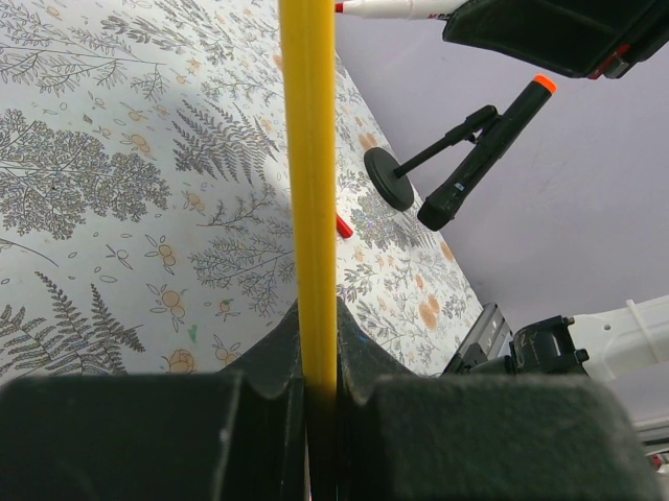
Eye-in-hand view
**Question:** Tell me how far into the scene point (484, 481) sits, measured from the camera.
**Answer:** Looks like 3.0 cm.

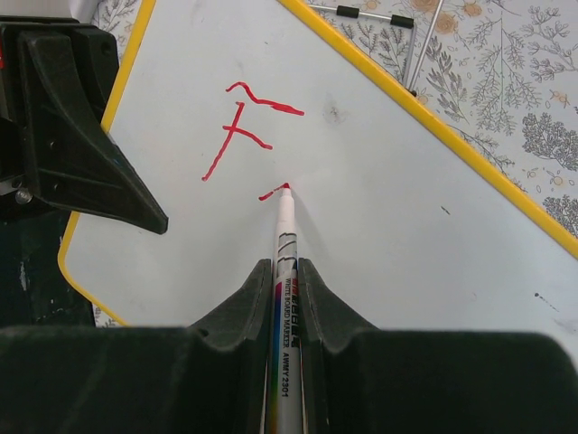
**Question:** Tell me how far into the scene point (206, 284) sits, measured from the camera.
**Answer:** Looks like 24.0 cm.

